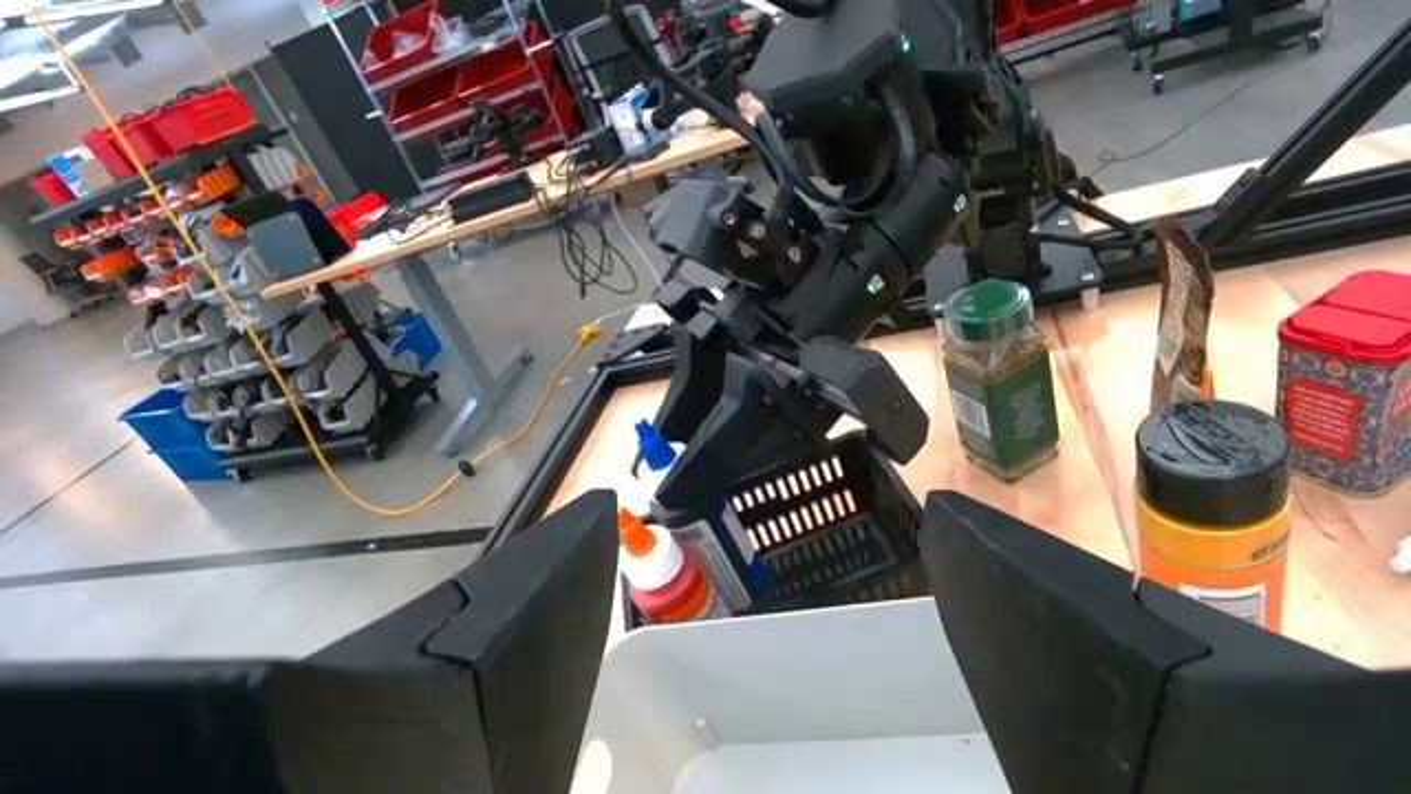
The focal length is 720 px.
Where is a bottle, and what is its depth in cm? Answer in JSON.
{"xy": [669, 585], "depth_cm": 32.7}
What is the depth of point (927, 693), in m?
0.289
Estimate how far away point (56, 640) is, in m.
2.460
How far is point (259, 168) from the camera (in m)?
2.393
